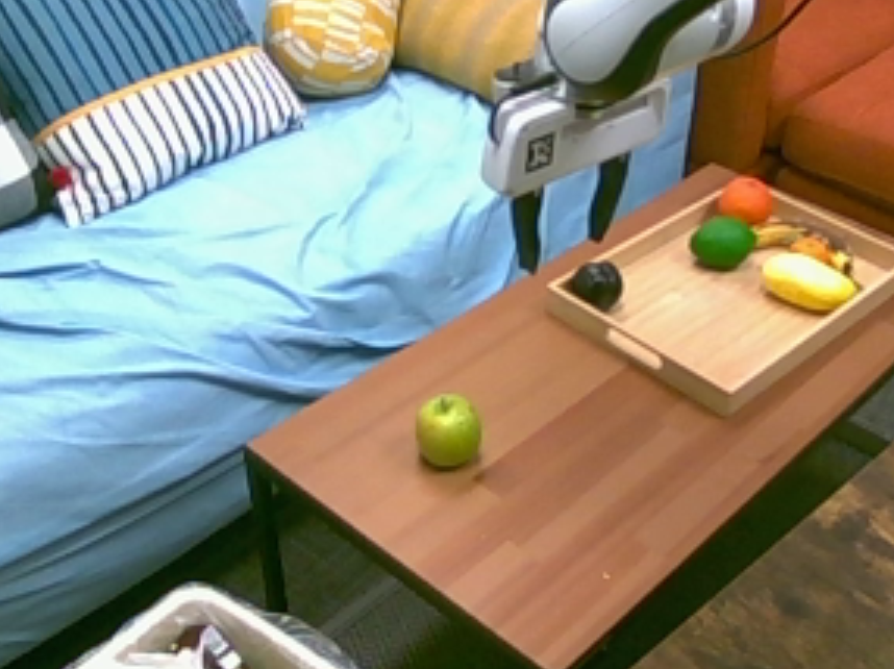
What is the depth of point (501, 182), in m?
1.048
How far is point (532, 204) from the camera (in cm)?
109.6
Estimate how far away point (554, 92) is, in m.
1.045
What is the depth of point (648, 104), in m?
1.131
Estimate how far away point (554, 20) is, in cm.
90.4
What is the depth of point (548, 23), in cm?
91.1
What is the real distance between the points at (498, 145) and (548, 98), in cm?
6.1
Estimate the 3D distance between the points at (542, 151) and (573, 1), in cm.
19.1
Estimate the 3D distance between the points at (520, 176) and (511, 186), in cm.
1.2
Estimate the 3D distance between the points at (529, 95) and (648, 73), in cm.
16.3
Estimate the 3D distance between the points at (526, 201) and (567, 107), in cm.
9.2
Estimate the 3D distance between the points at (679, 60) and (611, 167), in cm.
22.9
